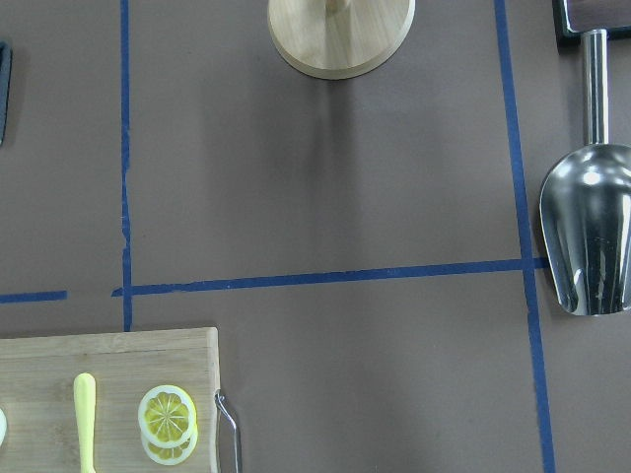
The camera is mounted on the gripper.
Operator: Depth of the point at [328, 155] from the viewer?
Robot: Around 461 mm
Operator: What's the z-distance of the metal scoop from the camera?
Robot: Around 385 mm
